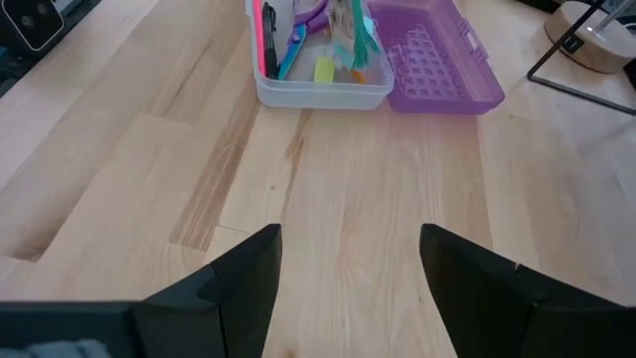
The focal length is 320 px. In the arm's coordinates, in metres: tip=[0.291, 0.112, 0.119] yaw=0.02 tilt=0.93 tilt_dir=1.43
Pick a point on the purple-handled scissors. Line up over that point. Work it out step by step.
Purple-handled scissors: at (312, 20)
Going straight down, the gripper lands at: (294, 305)
Error right in the picture ≈ 0.003 m
Error up in the picture ≈ 0.295 m
Picture right, in the arm's axes = (cos(yaw), sin(yaw)) = (cos(0.02), sin(0.02)) = (1.000, 0.020)
Picture up, in the arm's axes = (-sin(yaw), cos(yaw)) = (-0.020, 1.000)
Move = error right × picture right + error up × picture up = 0.003 × (1.000, 0.020) + 0.295 × (-0.020, 1.000) = (-0.003, 0.295) m
Goal = tip + move = (0.291, 0.112) + (-0.003, 0.295) = (0.288, 0.407) m
Distance to move = √((-0.003)² + 0.295²) = 0.295 m
Already lined up (within 0.02 m)? 0.295 ≥ 0.02, so no
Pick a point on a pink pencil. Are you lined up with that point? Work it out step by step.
Pink pencil: at (261, 56)
Going straight down, the gripper lands at: (294, 305)
Error right in the picture ≈ -0.045 m
Error up in the picture ≈ 0.229 m
Picture right, in the arm's axes = (cos(yaw), sin(yaw)) = (cos(0.02), sin(0.02)) = (1.000, 0.020)
Picture up, in the arm's axes = (-sin(yaw), cos(yaw)) = (-0.020, 1.000)
Move = error right × picture right + error up × picture up = -0.045 × (1.000, 0.020) + 0.229 × (-0.020, 1.000) = (-0.050, 0.228) m
Goal = tip + move = (0.291, 0.112) + (-0.050, 0.228) = (0.241, 0.340) m
Distance to move = √((-0.050)² + 0.228²) = 0.233 m
Lined up (within 0.02 m)? 0.233 ≥ 0.02, so no
